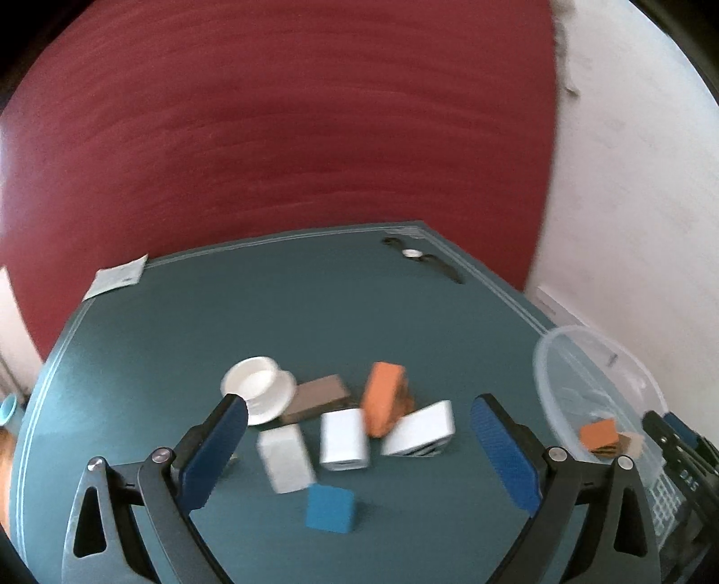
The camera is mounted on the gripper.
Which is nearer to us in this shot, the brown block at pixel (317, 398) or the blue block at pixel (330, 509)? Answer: the blue block
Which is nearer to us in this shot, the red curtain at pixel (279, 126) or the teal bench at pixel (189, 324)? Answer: the teal bench
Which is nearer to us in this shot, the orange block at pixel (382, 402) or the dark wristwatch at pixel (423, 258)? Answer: the orange block
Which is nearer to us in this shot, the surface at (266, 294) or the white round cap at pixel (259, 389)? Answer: the white round cap at pixel (259, 389)
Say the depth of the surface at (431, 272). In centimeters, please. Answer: about 43.1 centimeters
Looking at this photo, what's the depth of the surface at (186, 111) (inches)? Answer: about 13.1 inches
